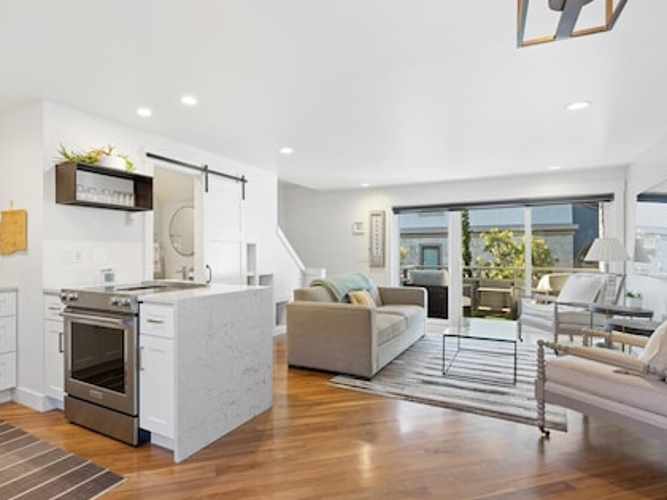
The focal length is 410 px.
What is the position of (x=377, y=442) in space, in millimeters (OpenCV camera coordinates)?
(259, 1209, 2564)

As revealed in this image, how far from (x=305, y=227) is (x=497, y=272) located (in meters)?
3.36

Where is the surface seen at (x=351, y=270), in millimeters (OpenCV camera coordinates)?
(283, 374, 7313)

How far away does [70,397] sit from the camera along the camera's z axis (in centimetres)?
260

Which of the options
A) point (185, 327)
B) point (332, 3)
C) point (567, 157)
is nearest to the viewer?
point (332, 3)

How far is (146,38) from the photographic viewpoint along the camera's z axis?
2.15 meters

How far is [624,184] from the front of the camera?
5.78 m

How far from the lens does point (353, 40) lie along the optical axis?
7.34 feet

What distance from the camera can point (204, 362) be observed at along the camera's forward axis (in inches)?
93.8

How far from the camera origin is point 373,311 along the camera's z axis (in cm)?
383

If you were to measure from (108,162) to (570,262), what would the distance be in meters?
6.15

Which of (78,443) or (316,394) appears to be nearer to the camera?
(78,443)

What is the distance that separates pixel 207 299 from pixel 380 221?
5.04 metres

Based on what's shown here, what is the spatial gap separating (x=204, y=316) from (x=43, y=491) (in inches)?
45.0

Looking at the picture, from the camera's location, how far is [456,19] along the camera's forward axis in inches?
82.2

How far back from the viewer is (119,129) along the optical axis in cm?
349

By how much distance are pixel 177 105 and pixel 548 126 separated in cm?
326

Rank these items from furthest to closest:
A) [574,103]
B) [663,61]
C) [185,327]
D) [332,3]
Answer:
[574,103], [663,61], [185,327], [332,3]

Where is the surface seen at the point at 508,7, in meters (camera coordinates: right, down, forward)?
(0.80, -1.13, 2.00)

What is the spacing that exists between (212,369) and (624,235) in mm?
5666

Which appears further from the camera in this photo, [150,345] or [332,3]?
[150,345]

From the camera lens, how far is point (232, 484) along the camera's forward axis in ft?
6.60
